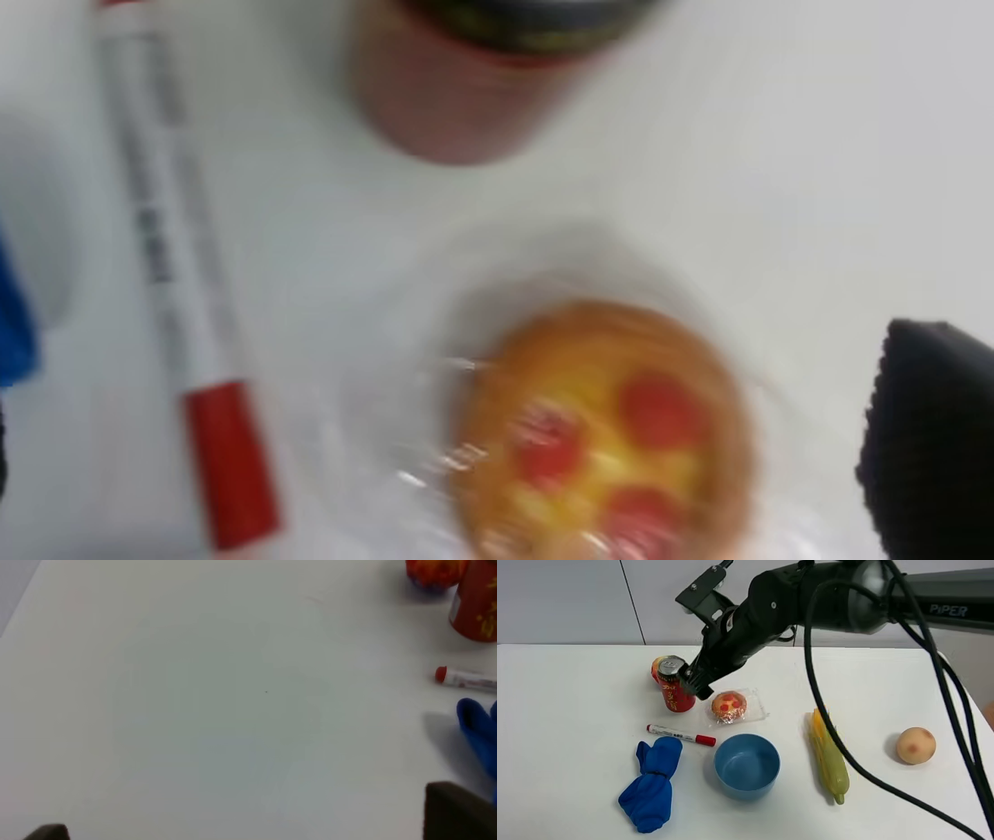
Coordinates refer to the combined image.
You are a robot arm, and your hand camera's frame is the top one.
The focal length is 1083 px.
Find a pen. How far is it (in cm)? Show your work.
Pixel: (173, 253)
Endpoints: (146, 271), (219, 254)
Size in pixels = sqrt((219 - 146)^2 + (271 - 254)^2) = 75 px
True size ≈ 1.8 cm
Depth = focal length * true size / size in pixels = 1083 * 1.8 / 75 = 26.0 cm
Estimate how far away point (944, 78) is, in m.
0.311
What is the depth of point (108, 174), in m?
0.273
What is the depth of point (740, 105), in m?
0.300
